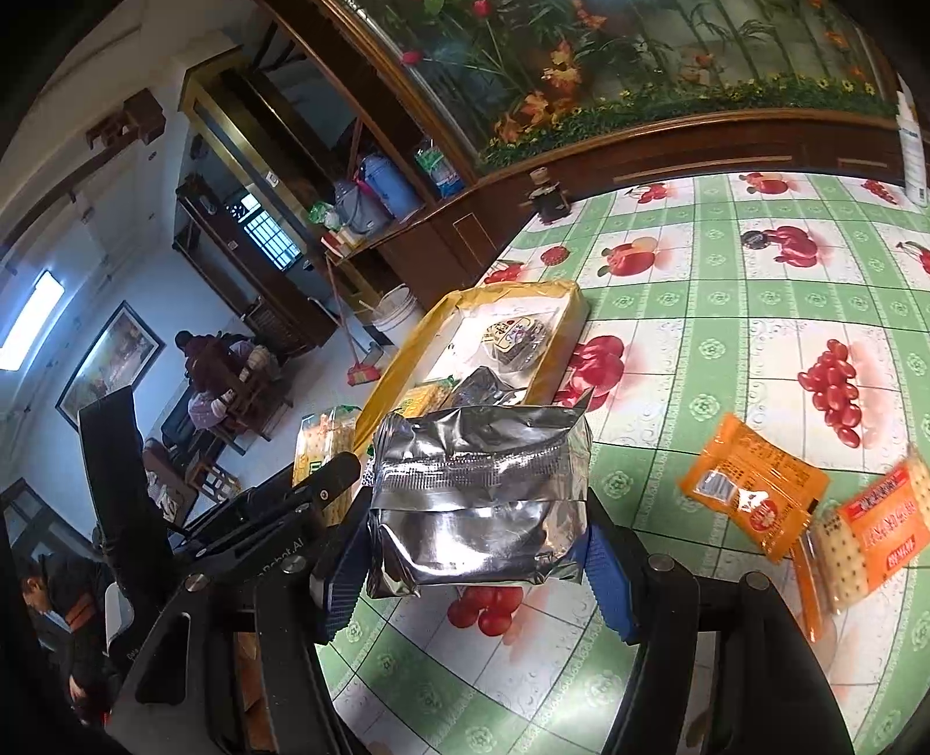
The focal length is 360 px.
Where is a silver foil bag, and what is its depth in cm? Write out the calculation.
Pixel: (479, 493)
Edges: (371, 504), (586, 491)
Size in pixels = √((586 - 371)² + (504 - 491)²) = 215 px
Actual size ≈ 6.2 cm
Depth = focal length × actual size / size in pixels = 360 × 6.2 / 215 = 10.4 cm
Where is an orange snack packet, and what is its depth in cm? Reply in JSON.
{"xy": [741, 475], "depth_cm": 15.9}
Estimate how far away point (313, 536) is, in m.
0.134
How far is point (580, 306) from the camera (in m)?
0.332
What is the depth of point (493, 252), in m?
1.520
